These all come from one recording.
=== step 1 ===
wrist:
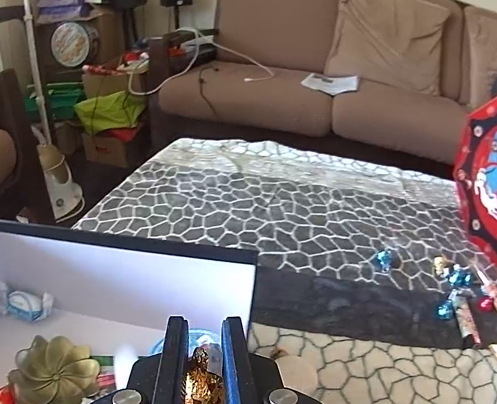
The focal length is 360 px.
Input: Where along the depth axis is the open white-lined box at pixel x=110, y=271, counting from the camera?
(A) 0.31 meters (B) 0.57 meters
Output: A
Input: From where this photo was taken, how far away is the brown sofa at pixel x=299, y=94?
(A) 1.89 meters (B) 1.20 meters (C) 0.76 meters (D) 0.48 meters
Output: B
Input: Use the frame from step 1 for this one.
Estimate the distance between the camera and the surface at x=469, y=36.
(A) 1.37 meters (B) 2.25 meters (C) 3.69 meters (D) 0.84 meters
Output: A
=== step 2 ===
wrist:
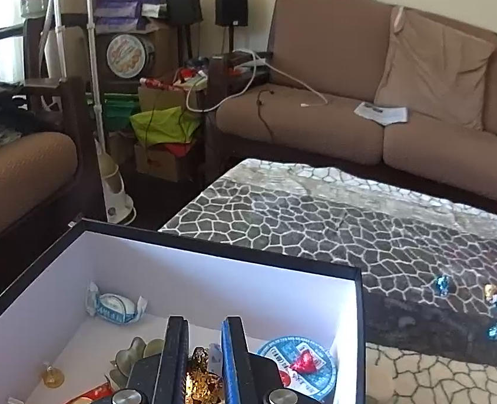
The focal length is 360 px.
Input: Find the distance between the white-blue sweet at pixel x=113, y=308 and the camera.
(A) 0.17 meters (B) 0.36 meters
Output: B
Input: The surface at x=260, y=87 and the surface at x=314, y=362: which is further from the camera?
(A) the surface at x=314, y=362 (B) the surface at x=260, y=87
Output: B
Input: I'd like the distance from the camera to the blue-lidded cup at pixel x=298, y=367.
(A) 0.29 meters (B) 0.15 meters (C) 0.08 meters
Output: A
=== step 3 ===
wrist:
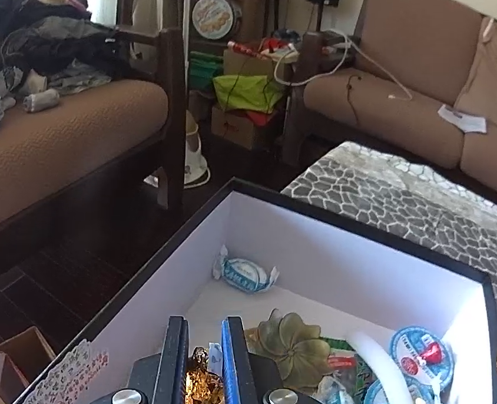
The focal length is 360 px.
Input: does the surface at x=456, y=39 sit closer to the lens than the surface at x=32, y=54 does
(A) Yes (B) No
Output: B
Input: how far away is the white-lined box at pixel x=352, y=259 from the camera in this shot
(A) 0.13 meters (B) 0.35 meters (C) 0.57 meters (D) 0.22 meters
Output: B
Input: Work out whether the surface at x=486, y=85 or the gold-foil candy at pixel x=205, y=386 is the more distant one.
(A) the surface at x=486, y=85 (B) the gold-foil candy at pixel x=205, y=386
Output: A
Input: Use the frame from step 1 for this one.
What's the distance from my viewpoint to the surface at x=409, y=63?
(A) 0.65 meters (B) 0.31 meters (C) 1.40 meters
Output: C
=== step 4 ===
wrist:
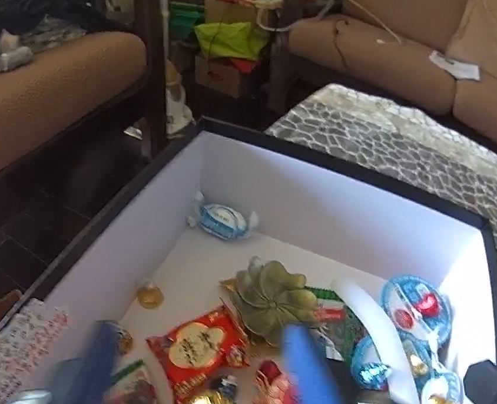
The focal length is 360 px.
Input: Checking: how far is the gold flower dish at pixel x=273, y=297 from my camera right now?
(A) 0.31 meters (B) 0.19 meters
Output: A
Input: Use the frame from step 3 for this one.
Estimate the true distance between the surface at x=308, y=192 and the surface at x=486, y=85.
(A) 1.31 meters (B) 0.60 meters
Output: A
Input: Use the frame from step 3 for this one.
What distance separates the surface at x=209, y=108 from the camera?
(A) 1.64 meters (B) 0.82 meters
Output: A
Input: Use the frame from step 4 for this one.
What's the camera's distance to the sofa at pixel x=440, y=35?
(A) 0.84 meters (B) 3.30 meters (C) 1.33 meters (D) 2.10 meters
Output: C
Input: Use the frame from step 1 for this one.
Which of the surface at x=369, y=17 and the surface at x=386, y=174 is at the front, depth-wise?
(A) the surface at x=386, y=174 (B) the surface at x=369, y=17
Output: A
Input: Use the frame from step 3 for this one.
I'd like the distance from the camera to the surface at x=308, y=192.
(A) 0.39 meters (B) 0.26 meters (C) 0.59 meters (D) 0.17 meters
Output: C
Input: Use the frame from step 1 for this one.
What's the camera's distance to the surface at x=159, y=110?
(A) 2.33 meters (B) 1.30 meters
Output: B
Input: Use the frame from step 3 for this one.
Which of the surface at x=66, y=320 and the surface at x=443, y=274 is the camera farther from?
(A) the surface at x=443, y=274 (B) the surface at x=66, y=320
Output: B
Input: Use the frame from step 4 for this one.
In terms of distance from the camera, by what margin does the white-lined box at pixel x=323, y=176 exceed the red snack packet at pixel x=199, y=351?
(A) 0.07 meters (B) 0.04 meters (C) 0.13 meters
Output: A
